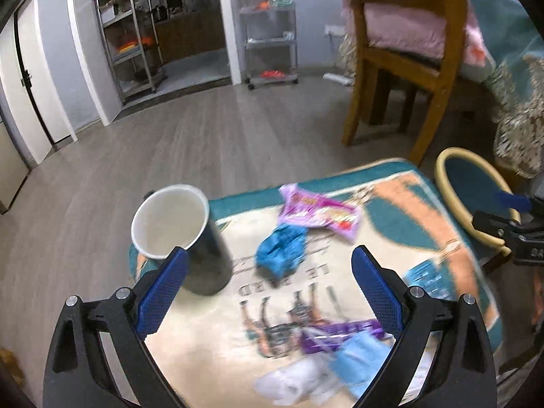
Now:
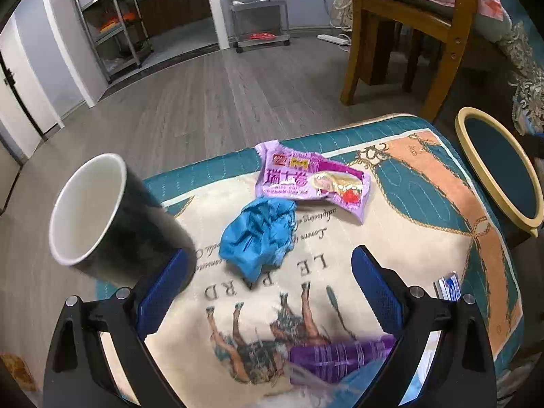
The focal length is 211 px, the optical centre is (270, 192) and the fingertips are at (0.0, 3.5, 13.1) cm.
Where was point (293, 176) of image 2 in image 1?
[305, 209]
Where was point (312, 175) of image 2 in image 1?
[319, 209]
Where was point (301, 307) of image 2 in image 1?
[309, 300]
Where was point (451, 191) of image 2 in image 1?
[425, 220]
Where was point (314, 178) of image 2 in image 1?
[320, 212]
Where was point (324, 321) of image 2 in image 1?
[327, 309]
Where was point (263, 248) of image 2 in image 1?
[287, 256]
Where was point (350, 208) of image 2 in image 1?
[344, 234]
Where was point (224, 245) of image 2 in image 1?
[259, 255]
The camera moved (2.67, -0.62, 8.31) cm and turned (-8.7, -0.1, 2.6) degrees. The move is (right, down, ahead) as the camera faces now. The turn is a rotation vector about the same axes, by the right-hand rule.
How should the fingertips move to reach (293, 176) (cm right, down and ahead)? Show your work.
Same point in image 1: (305, 209)
Lens distortion: too large to triangulate
Estimated depth: about 20.4 cm
Right of the camera = (x - centre x) * depth / focal length = (293 - 270) * 20.4 / 211 = 2.2 cm
Down from the camera = (y - centre y) * depth / focal length = (176 - 192) * 20.4 / 211 = -1.5 cm
From the fingertips = (right, down, depth) - fingertips = (2.2, -1.5, 20.4) - (0.0, 3.5, 13.1) = (2.2, -5.0, 7.3) cm
If I closed now, would that point be between the fingertips? no
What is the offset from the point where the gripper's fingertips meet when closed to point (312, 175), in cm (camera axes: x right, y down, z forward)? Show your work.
Same point in image 1: (319, 209)
Lens distortion: small
Without the rotation = (319, 209) rotated by (8.7, 0.1, -2.6) degrees = (319, 175)
Shift in x = 319 - 312 = 7 px, too small to triangulate
Estimated depth: about 20.2 cm
Right of the camera = (x - centre x) * depth / focal length = (312 - 270) * 20.2 / 211 = 4.0 cm
Down from the camera = (y - centre y) * depth / focal length = (175 - 192) * 20.2 / 211 = -1.6 cm
From the fingertips = (right, down, depth) - fingertips = (4.0, -1.6, 20.2) - (0.0, 3.5, 13.1) = (4.0, -5.1, 7.1) cm
If I closed now, would that point be between the fingertips? no
